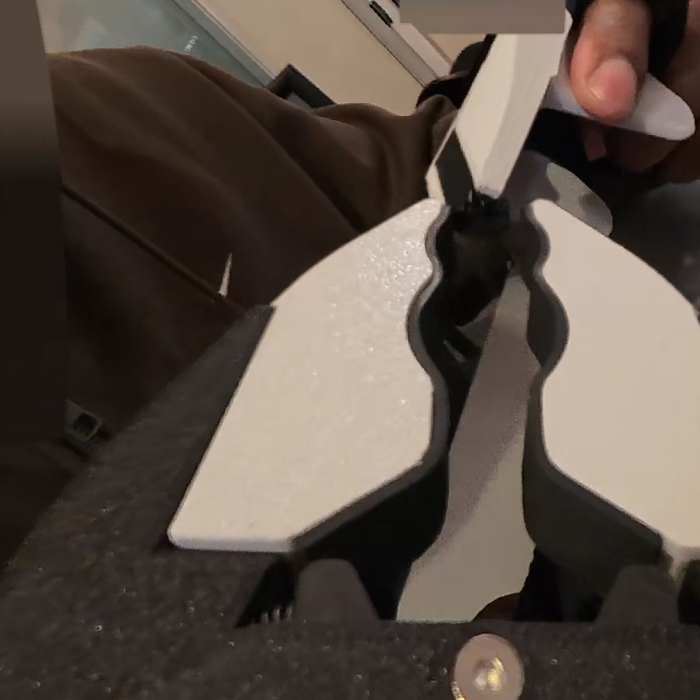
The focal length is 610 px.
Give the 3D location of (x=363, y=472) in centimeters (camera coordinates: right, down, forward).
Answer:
(0.3, 1.3, 7.5)

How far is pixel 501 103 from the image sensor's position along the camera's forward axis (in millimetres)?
130

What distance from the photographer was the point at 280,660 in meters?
0.058

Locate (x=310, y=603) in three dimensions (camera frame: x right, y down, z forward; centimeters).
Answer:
(-0.2, 2.3, 6.5)

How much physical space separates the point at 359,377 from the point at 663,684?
49mm

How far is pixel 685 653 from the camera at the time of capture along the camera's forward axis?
5.2 centimetres

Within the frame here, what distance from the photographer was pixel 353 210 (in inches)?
16.08

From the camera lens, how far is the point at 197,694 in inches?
2.26

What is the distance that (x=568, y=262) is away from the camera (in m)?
0.100

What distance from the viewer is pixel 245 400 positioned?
86 mm

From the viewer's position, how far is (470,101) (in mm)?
142

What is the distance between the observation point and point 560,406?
77 mm

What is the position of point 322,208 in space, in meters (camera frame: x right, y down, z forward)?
(-0.013, -0.090, 0.381)
